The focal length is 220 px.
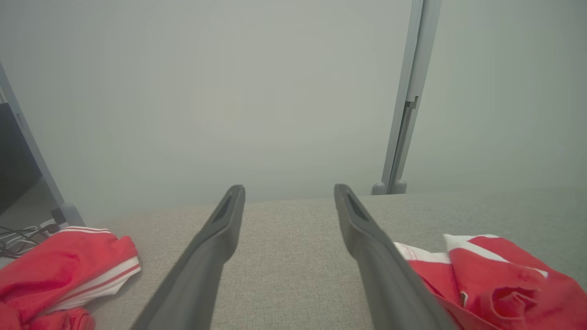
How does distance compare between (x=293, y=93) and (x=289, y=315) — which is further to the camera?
(x=293, y=93)

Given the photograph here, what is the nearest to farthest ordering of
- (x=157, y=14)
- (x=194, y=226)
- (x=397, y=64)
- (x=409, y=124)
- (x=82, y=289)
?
1. (x=82, y=289)
2. (x=194, y=226)
3. (x=157, y=14)
4. (x=397, y=64)
5. (x=409, y=124)

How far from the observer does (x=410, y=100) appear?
2.060ft

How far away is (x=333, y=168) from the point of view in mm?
688

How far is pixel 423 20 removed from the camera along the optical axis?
1.787 ft

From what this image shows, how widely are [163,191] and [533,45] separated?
113.1 cm

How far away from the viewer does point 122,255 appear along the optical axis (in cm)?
24.1

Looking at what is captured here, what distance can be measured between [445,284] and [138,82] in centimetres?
69.2

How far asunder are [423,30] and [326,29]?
0.25 metres

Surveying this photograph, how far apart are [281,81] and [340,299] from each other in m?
0.51

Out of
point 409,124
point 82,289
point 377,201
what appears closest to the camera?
point 82,289

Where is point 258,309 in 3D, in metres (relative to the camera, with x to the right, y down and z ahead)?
(-0.035, 0.132, 0.218)

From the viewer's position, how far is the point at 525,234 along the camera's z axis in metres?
0.30

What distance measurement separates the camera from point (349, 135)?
0.65m

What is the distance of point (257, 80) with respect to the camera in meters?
0.56

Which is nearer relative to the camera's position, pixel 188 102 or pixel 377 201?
pixel 377 201

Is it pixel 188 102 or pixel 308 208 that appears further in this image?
pixel 188 102

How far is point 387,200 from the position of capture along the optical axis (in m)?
0.41

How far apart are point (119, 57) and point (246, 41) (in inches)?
11.79

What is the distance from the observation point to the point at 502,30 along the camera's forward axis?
1.822 feet

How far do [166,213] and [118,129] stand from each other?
14.05 inches

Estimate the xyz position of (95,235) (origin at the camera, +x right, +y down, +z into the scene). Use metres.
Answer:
(-0.249, 0.076, 0.270)

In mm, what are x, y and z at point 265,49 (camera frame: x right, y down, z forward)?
(-70, -302, 535)
